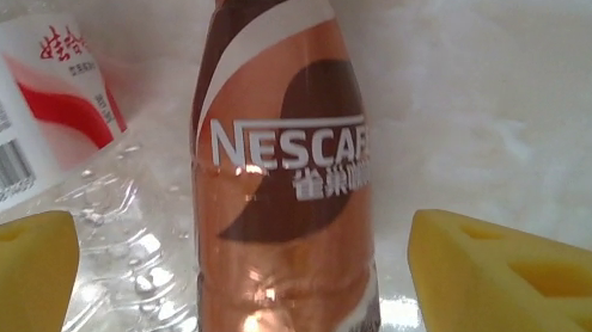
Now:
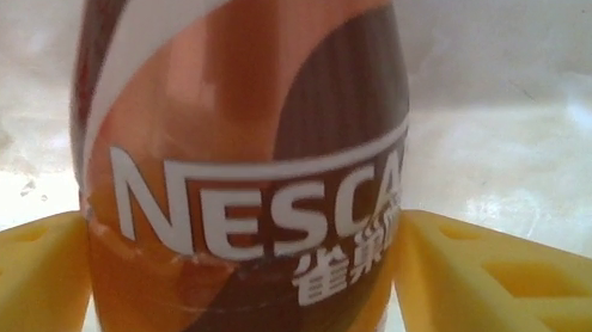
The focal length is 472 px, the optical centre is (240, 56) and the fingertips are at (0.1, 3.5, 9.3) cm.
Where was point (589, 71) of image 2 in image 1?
[515, 118]
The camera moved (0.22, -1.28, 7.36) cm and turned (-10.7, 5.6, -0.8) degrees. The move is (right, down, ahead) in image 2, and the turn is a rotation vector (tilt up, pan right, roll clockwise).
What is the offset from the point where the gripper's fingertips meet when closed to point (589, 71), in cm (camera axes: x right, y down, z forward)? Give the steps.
Match in image 1: (515, 118)
Lens distortion: small
With the camera's turn undone = (515, 118) rotated by (10.7, -5.6, 0.8) degrees = (454, 32)
Disparity in x = 454 - 589 = -135 px
Pixels from centre = 454 - 240 = 214 px
Depth = (focal length × move right - pixels from centre × move ahead) / disparity = (472 × 0.22 - 214 × 7.36) / (-135) = (103.84 - 1575.04) / (-135) = -1471.2 / (-135) = 10.9 cm
Right of the camera = (x - centre x) × depth / focal length = (589 - 240) × 10.9 / 472 = 8.1 cm
Down from the camera = (y - centre y) × depth / focal length = (71 - 56) × 10.9 / 472 = 0.3 cm
From the fingertips = (right, down, depth) - fingertips = (8.1, 0.3, 10.9) - (0.1, 3.5, 9.3) = (8.0, -3.2, 1.6) cm
Would the fingertips close on that exact spot? no
